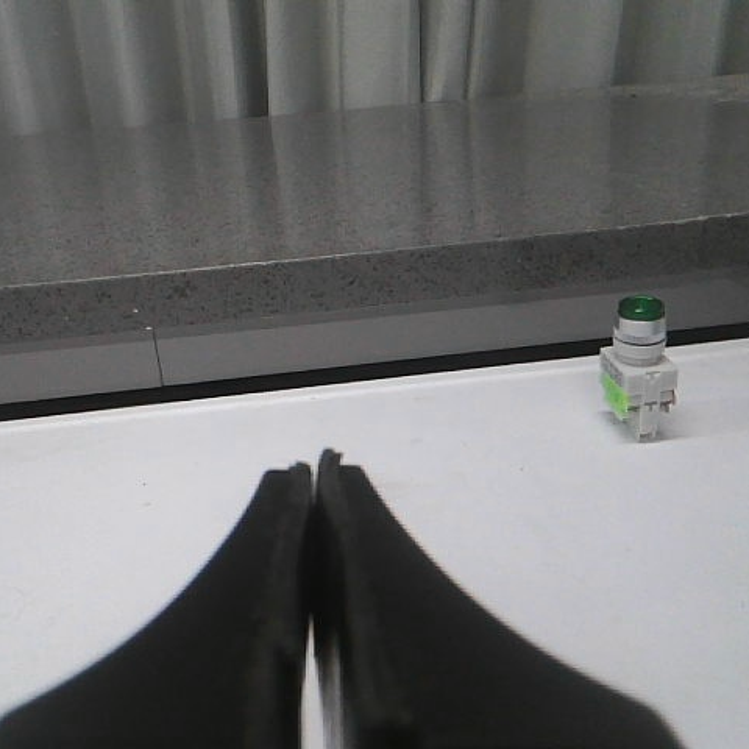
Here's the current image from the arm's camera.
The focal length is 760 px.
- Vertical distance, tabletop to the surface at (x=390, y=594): 20.2 centimetres
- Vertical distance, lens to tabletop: 26.1 centimetres
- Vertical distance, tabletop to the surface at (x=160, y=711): 20.9 centimetres
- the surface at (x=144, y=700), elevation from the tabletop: 20.9 centimetres
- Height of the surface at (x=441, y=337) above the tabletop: 2.3 centimetres
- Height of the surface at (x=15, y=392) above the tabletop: 1.6 centimetres
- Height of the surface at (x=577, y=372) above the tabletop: 0.0 centimetres
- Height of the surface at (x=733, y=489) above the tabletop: 0.0 centimetres
